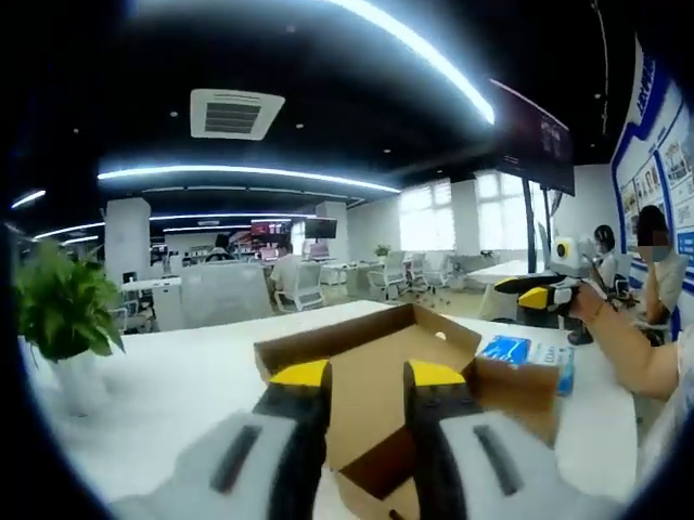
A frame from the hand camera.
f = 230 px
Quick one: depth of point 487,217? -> The range from the camera to point 487,217 is 401.3cm.
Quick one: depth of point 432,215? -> The range from the camera to point 432,215 is 493.9cm.
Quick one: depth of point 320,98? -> The range from the camera to point 320,98 is 191.1cm.
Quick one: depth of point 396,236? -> The range from the camera to point 396,236 is 558.0cm.
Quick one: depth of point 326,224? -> The range from the camera to point 326,224 is 377.5cm.
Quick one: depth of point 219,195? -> The range from the camera to point 219,195 is 452.5cm.
